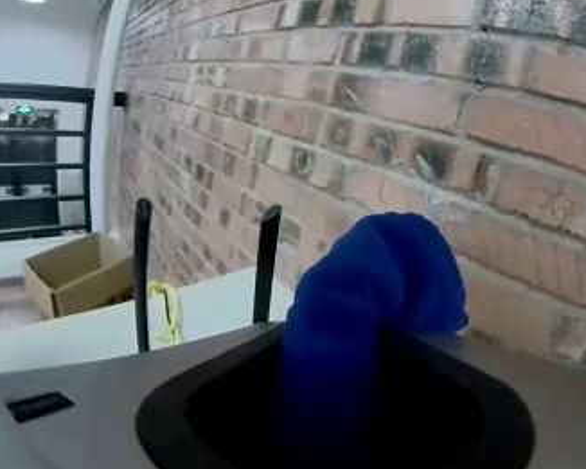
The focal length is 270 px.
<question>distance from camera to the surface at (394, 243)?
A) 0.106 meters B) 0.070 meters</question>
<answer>A)</answer>
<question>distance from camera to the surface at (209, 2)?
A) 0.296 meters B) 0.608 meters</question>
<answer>B)</answer>
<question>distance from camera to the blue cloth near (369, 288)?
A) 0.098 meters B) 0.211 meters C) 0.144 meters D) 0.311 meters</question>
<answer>A)</answer>
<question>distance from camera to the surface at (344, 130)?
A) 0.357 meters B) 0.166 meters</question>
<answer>A)</answer>
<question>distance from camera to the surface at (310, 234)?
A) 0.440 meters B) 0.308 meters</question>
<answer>A)</answer>
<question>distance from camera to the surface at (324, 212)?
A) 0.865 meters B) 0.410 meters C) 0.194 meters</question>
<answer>B)</answer>
